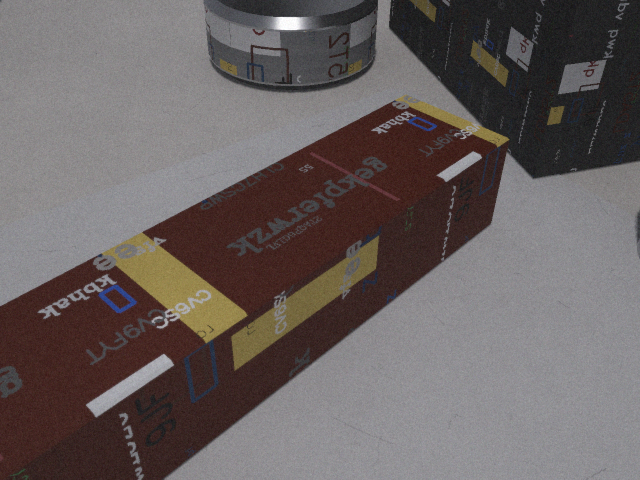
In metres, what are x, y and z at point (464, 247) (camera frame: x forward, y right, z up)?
(0.234, 0.050, -0.003)

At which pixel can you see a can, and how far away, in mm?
[291,40], 303 mm

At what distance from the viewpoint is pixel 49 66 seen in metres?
0.34

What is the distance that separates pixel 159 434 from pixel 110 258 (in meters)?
0.05

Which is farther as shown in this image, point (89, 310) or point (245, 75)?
point (245, 75)

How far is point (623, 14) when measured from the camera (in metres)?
0.23

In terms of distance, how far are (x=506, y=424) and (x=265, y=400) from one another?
6.4 cm

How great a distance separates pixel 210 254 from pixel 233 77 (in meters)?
0.18

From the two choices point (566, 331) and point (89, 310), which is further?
point (566, 331)

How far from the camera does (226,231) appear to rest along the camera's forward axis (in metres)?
0.18

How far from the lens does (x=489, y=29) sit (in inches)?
10.97

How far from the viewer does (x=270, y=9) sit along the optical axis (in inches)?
12.13

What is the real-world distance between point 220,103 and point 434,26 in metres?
0.11

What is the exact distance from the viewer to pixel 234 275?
0.17 m

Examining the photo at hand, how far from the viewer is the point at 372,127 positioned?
225 mm

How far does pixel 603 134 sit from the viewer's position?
0.862 ft

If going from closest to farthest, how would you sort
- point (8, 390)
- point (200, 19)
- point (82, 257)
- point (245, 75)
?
point (8, 390) → point (82, 257) → point (245, 75) → point (200, 19)

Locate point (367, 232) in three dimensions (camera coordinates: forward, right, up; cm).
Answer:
(18.3, 1.3, 0.2)
